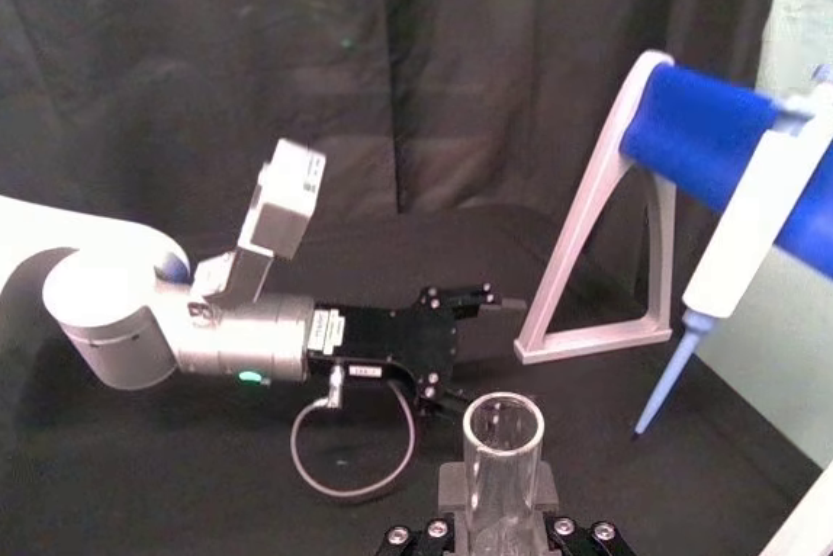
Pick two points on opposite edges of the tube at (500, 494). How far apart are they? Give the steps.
True span ≈ 1.6 cm
Opposite edges: (468, 494), (534, 494)
Span in pixels = 534 - 468 = 66 px
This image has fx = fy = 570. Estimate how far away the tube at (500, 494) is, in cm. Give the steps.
Distance from the camera = focal length · true span / span in pixels = 570 · 1.6 / 66 = 13.8 cm
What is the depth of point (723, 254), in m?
0.31
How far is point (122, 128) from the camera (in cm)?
64.6
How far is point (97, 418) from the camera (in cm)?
45.7
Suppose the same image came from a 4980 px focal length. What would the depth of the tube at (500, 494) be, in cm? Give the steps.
Distance from the camera = focal length · true span / span in pixels = 4980 · 1.6 / 66 = 120.7 cm
